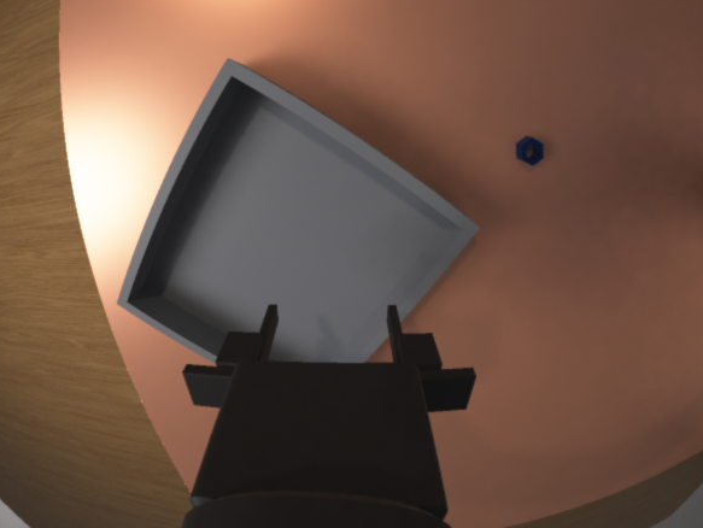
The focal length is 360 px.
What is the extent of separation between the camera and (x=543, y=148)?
19.6cm

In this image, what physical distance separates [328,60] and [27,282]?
1.501 metres

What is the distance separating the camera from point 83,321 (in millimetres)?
1068

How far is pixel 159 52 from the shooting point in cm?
17.2

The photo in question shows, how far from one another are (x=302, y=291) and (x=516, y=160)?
0.542 feet

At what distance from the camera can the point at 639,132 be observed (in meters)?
0.197

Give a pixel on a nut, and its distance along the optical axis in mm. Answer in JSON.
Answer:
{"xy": [535, 153], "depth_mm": 202}

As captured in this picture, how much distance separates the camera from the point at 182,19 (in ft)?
0.540

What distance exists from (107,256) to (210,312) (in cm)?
9.2

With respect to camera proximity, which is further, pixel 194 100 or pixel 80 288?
pixel 80 288

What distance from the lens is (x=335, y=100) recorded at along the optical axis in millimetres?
192

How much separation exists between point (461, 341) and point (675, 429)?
50.6 centimetres

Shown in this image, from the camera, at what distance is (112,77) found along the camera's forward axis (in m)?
0.175

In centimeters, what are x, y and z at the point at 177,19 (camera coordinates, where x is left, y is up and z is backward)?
(10.4, 14.7, -16.4)

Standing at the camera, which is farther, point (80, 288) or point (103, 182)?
point (80, 288)

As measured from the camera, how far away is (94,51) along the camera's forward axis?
16.5cm

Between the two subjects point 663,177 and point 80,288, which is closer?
point 663,177

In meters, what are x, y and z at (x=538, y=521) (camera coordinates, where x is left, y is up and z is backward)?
(-1.349, -1.836, -1.873)

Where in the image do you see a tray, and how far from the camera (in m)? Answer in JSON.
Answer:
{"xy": [285, 230], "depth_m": 0.220}
